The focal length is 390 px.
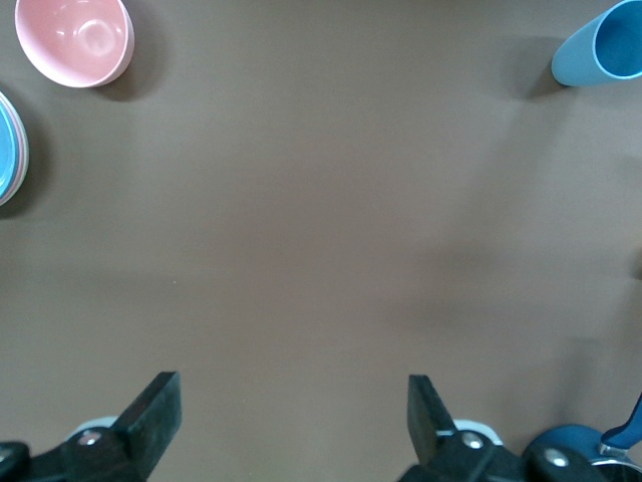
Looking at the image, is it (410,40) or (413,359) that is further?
(413,359)

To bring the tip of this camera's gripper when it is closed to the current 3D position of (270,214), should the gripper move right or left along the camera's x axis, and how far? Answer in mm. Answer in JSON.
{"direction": "left", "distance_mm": 65}

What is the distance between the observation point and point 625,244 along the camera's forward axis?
0.551 metres

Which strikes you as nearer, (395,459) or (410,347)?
(410,347)

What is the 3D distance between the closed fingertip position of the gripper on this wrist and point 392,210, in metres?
0.415

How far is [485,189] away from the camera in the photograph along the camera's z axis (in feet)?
1.776

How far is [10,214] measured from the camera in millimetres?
568

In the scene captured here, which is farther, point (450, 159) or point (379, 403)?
point (379, 403)

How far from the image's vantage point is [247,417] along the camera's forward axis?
2.046 ft

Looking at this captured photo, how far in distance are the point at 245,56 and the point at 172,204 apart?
228mm

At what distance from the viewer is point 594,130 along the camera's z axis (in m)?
0.521

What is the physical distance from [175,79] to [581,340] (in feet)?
2.298

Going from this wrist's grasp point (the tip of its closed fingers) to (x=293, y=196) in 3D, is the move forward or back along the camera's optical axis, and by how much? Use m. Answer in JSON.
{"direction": "forward", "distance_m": 0.386}

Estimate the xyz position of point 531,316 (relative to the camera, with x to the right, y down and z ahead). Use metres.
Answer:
(0.310, 0.111, 0.576)

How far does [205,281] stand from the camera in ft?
1.901

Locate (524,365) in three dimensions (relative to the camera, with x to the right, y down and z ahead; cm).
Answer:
(30.8, 18.8, 59.2)

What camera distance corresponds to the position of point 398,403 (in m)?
0.611

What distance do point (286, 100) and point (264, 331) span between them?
1.107 feet

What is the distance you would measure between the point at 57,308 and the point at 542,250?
2.408 ft

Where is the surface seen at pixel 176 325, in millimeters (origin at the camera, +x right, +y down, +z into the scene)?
(-227, 128, 595)

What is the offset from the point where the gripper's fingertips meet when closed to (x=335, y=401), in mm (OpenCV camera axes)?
(30, 191, 450)

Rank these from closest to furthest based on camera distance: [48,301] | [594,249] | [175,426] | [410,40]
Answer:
[175,426] < [410,40] < [594,249] < [48,301]

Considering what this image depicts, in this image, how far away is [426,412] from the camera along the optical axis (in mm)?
120

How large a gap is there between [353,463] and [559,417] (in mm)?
337

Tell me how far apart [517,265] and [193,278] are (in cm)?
47.7

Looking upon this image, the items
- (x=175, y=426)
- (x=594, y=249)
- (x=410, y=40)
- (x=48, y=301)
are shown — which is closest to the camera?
(x=175, y=426)

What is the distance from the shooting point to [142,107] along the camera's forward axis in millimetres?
533
